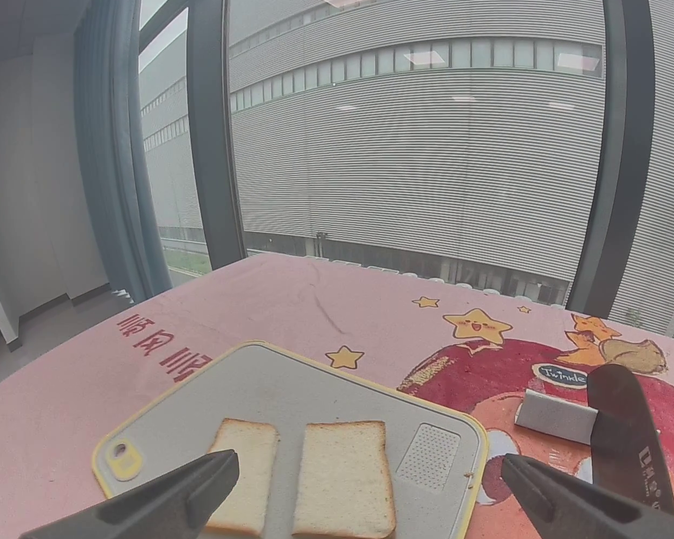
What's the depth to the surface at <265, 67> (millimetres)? 1020
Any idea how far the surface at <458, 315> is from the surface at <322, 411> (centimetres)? 22.1
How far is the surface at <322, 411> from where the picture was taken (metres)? 0.201
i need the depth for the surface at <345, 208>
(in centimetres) 100.6
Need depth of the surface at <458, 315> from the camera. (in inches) 13.2
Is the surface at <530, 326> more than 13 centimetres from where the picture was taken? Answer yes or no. yes
